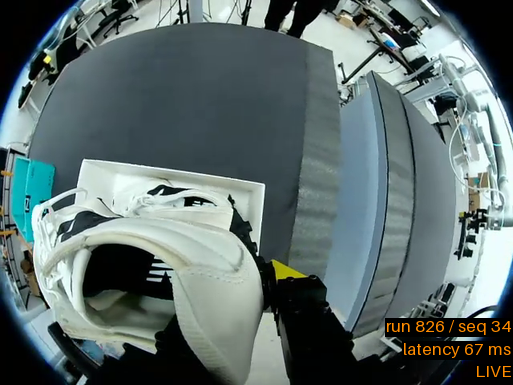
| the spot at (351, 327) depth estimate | 0.452 metres |
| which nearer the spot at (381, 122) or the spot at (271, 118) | The spot at (271, 118) |
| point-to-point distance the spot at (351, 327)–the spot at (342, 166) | 0.643 metres |
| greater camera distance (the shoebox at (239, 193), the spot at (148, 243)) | The shoebox at (239, 193) |
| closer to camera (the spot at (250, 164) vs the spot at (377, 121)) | The spot at (250, 164) |
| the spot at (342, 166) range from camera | 0.440 metres |
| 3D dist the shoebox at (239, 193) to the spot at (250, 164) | 0.073 metres |
